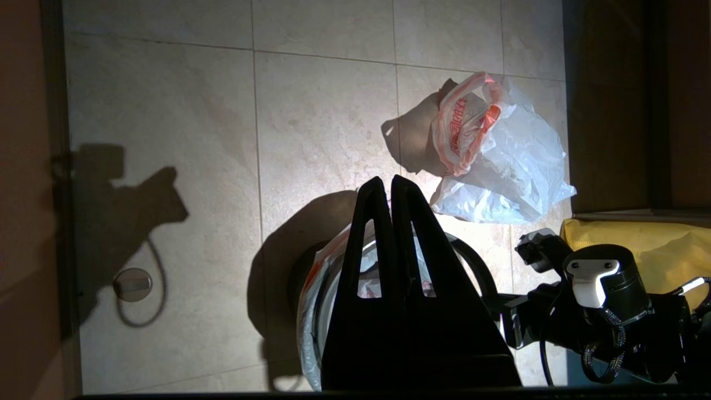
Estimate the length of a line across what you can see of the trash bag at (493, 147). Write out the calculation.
Real size ≈ 26.3 cm
Edge pixels: (436, 148), (561, 146)
Apparent size = √((561 − 436)² + (148 − 146)²) = 125 px
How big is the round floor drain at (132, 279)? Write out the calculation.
Real size ≈ 6.0 cm
Edge pixels: (132, 268), (132, 301)
Apparent size = 301 − 268 = 33 px
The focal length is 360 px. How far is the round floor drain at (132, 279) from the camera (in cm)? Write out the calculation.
Depth = focal length × real size / apparent size = 360 × 6.0 / 33 = 65.5 cm
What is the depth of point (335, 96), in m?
0.772
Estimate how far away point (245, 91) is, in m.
0.713
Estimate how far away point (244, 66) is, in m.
0.714
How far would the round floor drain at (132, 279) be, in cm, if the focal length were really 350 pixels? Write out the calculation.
Depth = focal length × real size / apparent size = 350 × 6.0 / 33 = 63.6 cm
